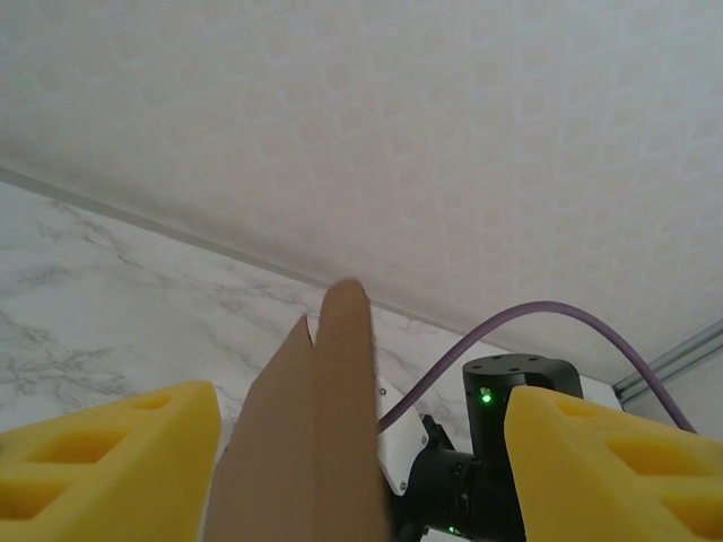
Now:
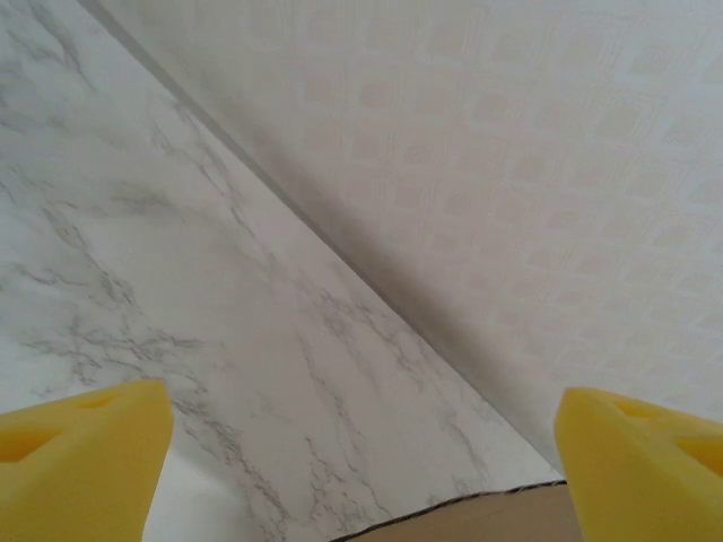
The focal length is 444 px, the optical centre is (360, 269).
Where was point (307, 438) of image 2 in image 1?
[220, 387]
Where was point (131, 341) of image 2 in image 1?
[55, 362]
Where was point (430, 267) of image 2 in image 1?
[303, 234]
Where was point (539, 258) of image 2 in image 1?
[369, 191]
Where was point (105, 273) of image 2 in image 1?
[25, 328]
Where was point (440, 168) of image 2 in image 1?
[255, 162]
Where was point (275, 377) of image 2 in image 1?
[181, 355]
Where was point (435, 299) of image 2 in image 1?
[326, 257]
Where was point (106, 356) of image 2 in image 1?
[39, 375]
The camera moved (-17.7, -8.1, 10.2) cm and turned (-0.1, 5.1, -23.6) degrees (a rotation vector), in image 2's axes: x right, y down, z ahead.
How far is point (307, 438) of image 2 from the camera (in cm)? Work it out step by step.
Match in image 1: (220, 387)
Lens distortion: small
Corrected for the turn = (220, 387) rotated by (0.1, -5.1, 23.6) degrees = (139, 314)
Parallax in x = 139 - 307 = -168 px
Pixels from centre = 139 - 360 = -221 px
Depth = (focal length · move right - pixels from centre · move ahead) / parallax = (444 · (-17.7) - (-221) · 10.2) / (-168) = (-7858.8 - (-2254.2)) / (-168) = -5604.6 / (-168) = 33.4 cm
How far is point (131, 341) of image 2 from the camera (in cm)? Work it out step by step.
Match in image 1: (55, 362)
Lens distortion: small
Corrected for the turn = (55, 362) rotated by (0.1, -5.1, 23.6) degrees = (-19, 220)
Parallax in x = -19 - 131 = -150 px
Pixels from centre = -19 - 360 = -379 px
Depth = (focal length · move right - pixels from centre · move ahead) / parallax = (444 · (-17.7) - (-379) · 10.2) / (-150) = (-7858.8 - (-3865.8)) / (-150) = -3993 / (-150) = 26.6 cm
